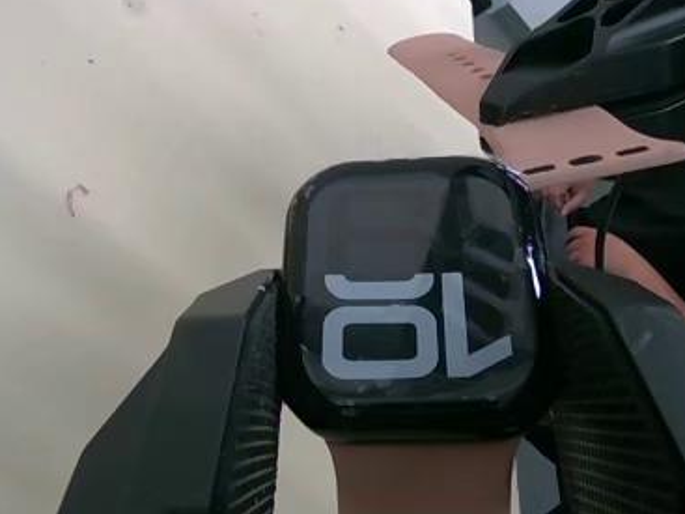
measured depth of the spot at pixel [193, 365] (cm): 7.4
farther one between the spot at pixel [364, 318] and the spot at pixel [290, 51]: spot at pixel [290, 51]
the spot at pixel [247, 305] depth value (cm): 8.4
